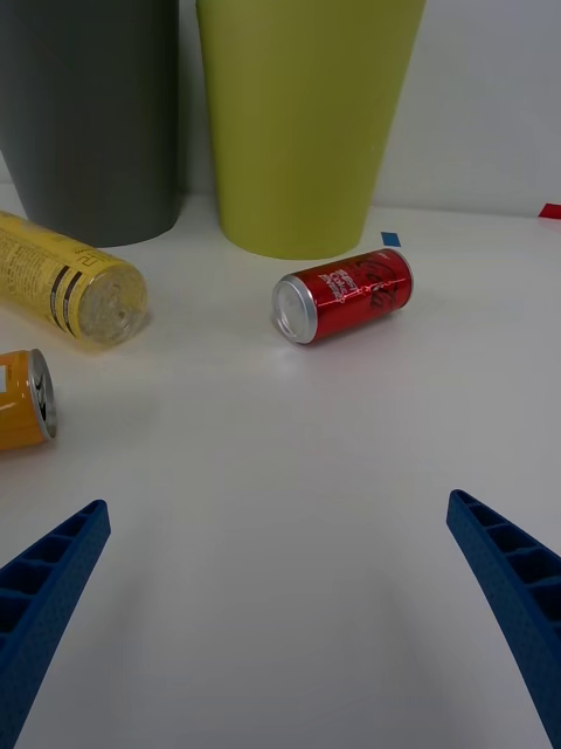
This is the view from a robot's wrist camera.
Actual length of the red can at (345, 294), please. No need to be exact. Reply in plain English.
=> The span of the red can at (345, 294) along its longest direction is 12 centimeters.
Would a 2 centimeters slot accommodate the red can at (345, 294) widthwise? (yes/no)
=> no
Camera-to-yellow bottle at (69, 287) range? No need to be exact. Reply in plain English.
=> The yellow bottle at (69, 287) has a depth from the camera of 29 centimeters.
